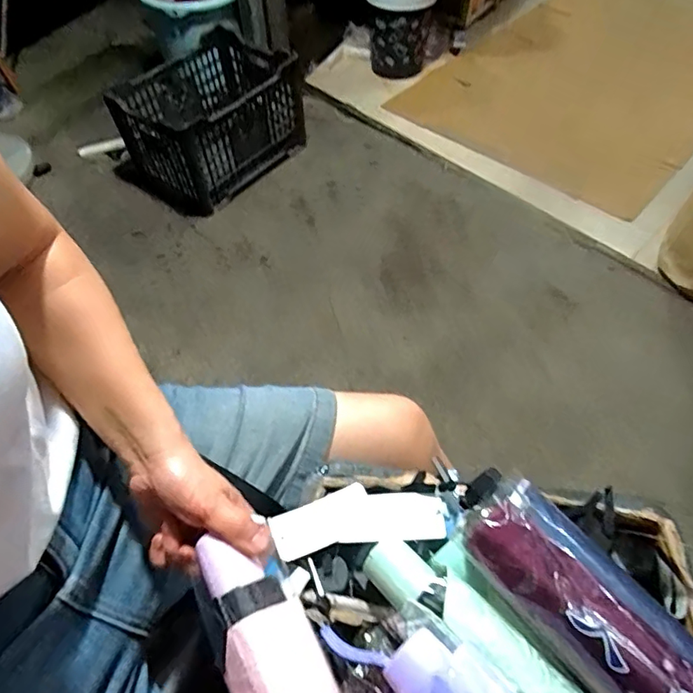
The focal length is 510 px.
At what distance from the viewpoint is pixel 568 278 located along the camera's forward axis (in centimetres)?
129.3

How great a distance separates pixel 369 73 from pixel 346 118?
0.241 meters

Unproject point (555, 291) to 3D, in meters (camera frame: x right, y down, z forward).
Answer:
(0.532, -0.140, 1.285)

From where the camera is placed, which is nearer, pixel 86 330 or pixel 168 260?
pixel 86 330

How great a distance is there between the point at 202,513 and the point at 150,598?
124 millimetres

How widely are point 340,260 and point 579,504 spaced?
1.000 m

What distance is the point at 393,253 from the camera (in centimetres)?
134.8

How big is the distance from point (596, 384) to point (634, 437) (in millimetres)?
141

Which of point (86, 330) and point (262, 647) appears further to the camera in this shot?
point (86, 330)

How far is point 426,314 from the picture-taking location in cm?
127.6

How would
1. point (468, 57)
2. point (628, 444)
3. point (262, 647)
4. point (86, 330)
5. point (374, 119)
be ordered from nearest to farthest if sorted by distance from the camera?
point (262, 647), point (86, 330), point (628, 444), point (374, 119), point (468, 57)

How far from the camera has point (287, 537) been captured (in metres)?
0.436

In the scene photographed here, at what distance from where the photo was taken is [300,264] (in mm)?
1353

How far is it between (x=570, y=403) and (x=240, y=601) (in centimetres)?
96.8

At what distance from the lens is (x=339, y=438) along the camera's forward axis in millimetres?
582

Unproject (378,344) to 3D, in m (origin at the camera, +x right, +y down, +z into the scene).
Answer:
(0.077, -0.004, 1.210)

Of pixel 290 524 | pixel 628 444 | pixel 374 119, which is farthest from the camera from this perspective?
pixel 374 119

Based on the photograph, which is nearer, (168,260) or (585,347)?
(585,347)

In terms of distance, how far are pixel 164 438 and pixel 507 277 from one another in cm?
110.8

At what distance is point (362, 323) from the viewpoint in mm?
1240

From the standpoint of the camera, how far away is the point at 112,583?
1.316 feet

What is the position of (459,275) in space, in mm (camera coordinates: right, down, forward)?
(295, -184, 1314)

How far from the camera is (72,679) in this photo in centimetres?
36.4
